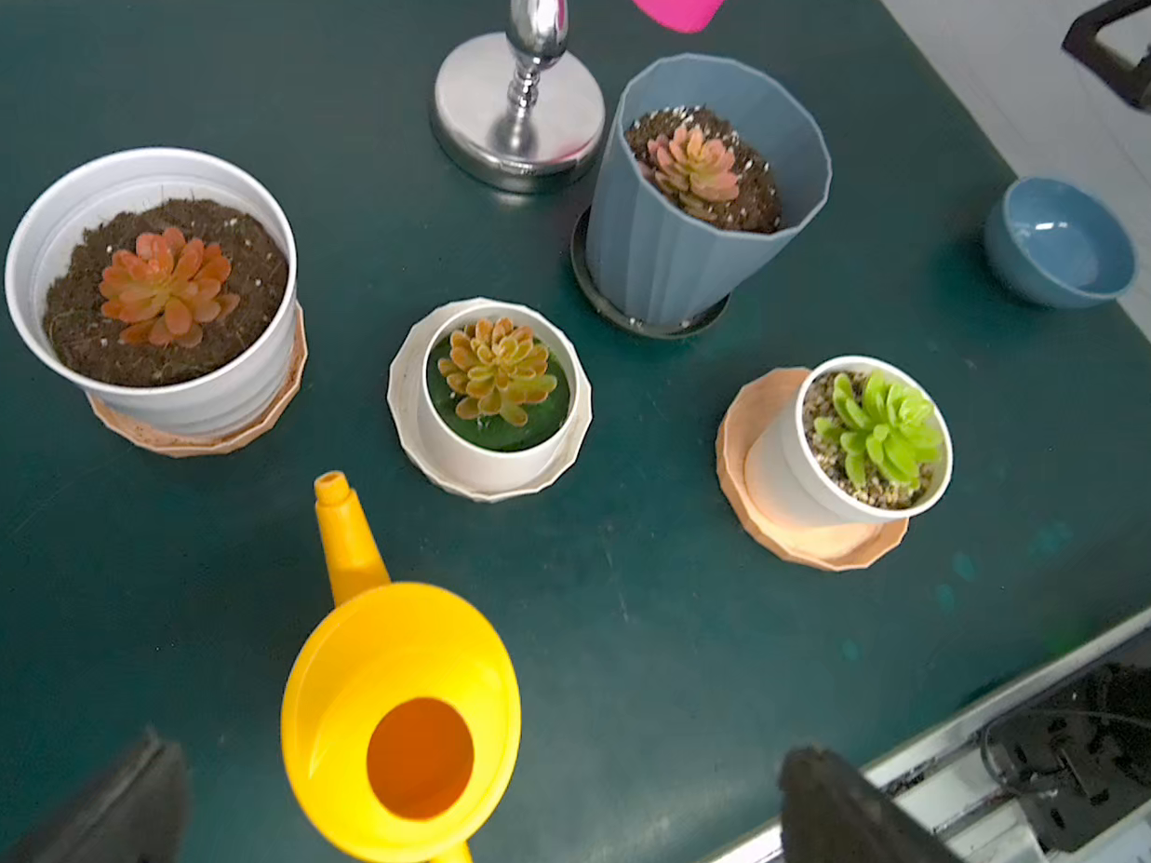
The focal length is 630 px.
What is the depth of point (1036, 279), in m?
0.49
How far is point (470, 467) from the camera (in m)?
0.35
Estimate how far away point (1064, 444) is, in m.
0.48
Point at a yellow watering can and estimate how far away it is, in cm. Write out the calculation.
Position in the image: (402, 717)
Edges: (287, 689), (520, 724)
Size in the image = sqrt((520 - 287)^2 + (724 - 689)^2) = 236 px
Physical size: about 9.4 cm
Depth = focal length * physical size / size in the image = 630 * 9.4 / 236 = 25.1 cm
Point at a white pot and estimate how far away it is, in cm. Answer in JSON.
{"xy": [216, 403], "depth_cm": 30.7}
